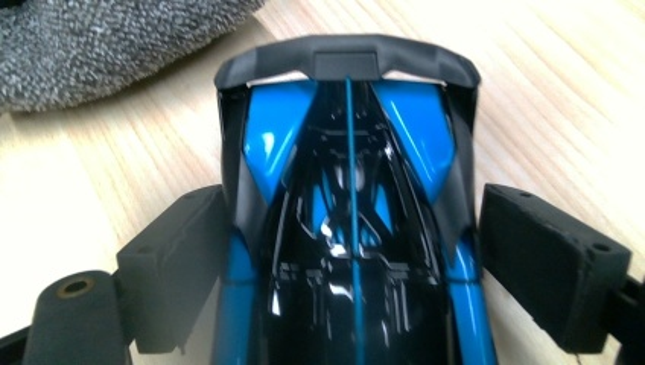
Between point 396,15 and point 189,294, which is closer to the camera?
point 189,294

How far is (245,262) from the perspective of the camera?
0.07 metres

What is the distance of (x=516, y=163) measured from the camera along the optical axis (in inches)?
4.44

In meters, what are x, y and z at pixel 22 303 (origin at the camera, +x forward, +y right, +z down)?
(0.098, -0.089, 0.036)

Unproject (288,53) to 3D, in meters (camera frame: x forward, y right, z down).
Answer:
(0.090, -0.009, -0.035)

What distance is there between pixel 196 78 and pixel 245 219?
7.4cm

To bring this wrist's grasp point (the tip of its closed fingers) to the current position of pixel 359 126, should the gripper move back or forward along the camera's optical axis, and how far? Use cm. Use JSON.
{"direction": "back", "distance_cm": 2.8}

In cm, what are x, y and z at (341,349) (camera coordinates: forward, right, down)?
(6.6, 0.4, 3.3)

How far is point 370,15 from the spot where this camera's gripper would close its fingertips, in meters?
0.08

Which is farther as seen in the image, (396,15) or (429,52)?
(396,15)

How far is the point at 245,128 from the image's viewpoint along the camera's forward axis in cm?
8.7

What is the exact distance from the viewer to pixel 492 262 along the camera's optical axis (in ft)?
0.27

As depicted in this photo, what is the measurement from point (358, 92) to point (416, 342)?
0.06 m

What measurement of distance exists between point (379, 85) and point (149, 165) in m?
0.08

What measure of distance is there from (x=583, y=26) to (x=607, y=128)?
47 mm

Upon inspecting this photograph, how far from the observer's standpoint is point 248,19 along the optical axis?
136 mm

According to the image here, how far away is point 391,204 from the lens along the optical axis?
7.6 cm

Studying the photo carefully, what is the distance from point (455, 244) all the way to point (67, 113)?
138 millimetres

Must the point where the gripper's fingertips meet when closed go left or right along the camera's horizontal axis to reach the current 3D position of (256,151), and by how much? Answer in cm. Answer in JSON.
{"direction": "left", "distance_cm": 2.6}

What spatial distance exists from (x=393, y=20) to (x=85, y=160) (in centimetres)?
12.7

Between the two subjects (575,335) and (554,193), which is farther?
(554,193)

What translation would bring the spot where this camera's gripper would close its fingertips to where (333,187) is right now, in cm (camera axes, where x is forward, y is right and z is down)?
(-3.4, -0.6, -0.5)

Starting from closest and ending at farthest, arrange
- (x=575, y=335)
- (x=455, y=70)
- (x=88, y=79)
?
1. (x=575, y=335)
2. (x=455, y=70)
3. (x=88, y=79)

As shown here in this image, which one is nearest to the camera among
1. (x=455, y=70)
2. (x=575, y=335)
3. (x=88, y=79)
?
(x=575, y=335)

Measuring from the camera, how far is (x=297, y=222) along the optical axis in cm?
7.6

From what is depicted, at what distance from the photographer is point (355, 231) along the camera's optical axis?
7.4 cm

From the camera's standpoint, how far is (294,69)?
0.09m
